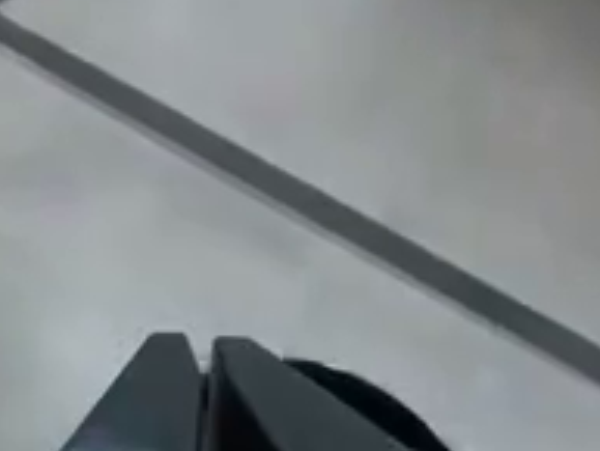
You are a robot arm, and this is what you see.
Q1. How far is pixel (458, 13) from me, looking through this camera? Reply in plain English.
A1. Pixel (458, 13) lies at roughly 2298 mm from the camera.

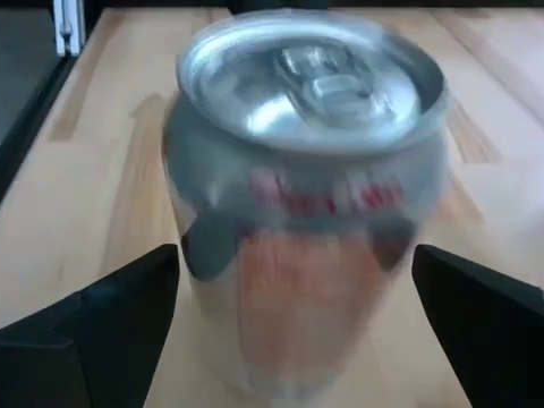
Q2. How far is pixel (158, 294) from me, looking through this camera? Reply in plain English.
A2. Pixel (158, 294) lies at roughly 89 mm from the camera.

